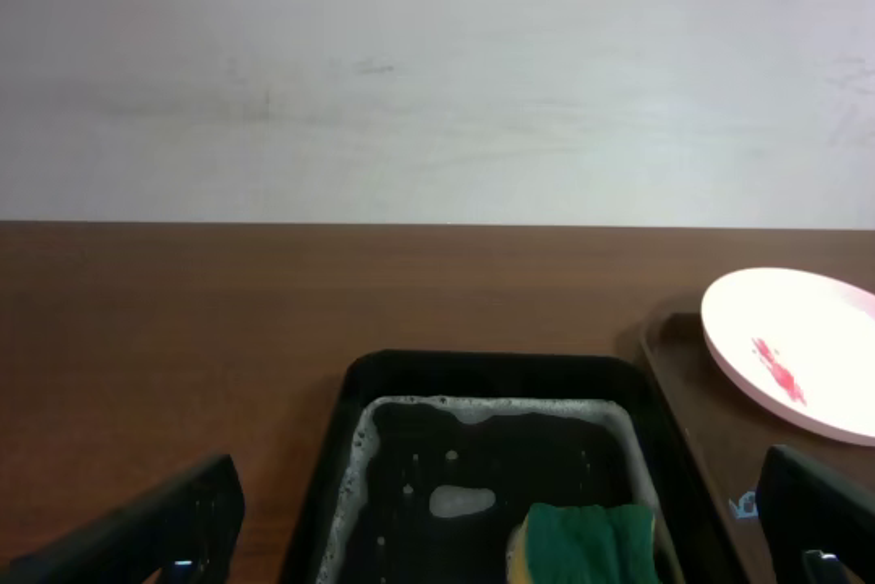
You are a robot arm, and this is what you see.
In the image, which vertical direction moves the gripper away from the green-yellow sponge?
a: down b: up
Answer: b
Determine whether a 20 centimetres forward translation of the gripper moves the fingertips beyond the point level with the green-yellow sponge.
a: Yes b: No
Answer: a
left or right: which way must the green-yellow sponge shift to be centred horizontally in the frame?
a: right b: left
Answer: b
